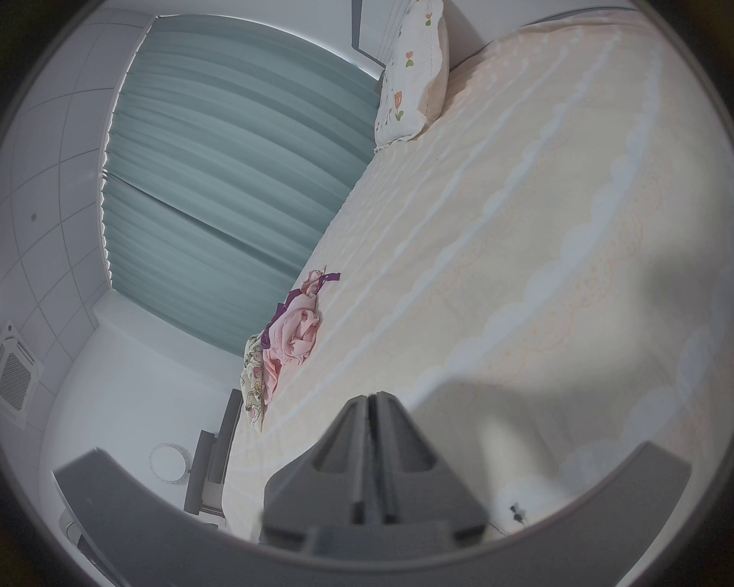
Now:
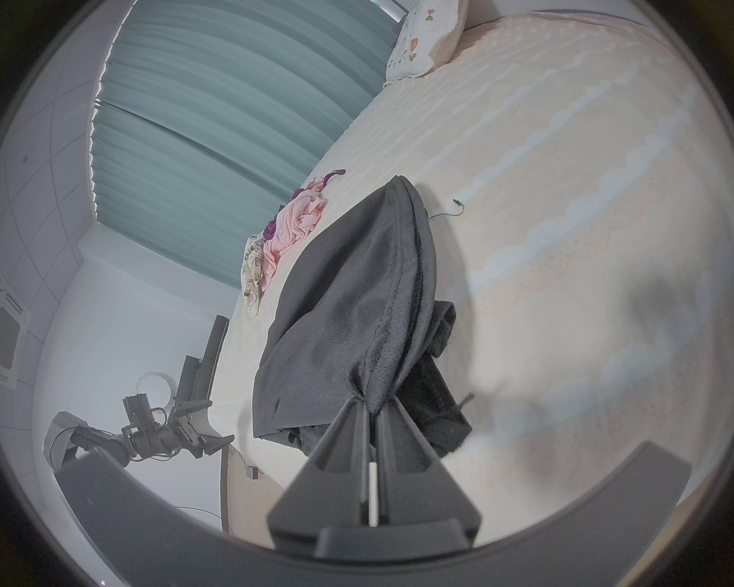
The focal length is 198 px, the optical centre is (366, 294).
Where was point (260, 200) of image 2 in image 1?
[268, 277]
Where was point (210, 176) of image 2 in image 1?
[217, 254]
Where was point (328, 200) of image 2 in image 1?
[322, 318]
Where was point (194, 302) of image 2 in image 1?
[208, 376]
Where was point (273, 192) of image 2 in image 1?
[279, 268]
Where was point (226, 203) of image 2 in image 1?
[235, 281]
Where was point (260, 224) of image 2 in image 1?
[270, 299]
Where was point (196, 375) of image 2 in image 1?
[212, 450]
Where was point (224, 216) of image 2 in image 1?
[234, 292]
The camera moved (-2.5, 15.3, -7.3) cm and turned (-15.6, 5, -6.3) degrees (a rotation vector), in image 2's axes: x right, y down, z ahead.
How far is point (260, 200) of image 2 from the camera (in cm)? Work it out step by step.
In image 1: (268, 277)
Lens distortion: too large to triangulate
Estimated depth ≈ 157.5 cm
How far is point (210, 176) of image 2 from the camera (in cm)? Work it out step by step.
In image 1: (217, 254)
Lens distortion: too large to triangulate
Estimated depth ≈ 129.2 cm
